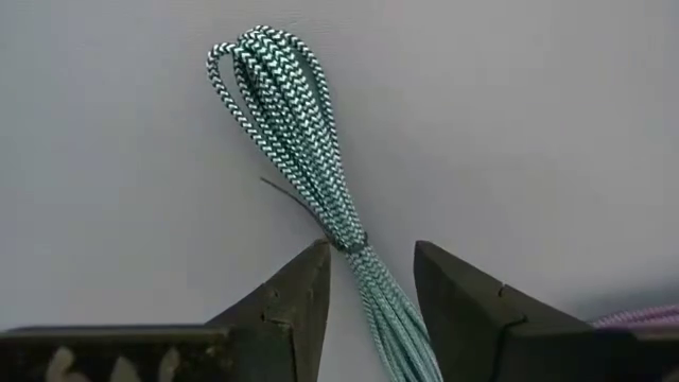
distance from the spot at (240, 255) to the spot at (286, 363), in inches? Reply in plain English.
4 in or so.
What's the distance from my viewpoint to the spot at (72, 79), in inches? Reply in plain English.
Approximately 5 in.
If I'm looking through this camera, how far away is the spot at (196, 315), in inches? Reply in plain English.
About 6 in from the camera.
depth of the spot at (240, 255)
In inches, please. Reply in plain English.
About 6 in.
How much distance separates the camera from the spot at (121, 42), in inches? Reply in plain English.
Somewhere near 5 in.
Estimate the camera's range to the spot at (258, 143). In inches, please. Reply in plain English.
Roughly 5 in.
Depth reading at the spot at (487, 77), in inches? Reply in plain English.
Roughly 5 in from the viewpoint.
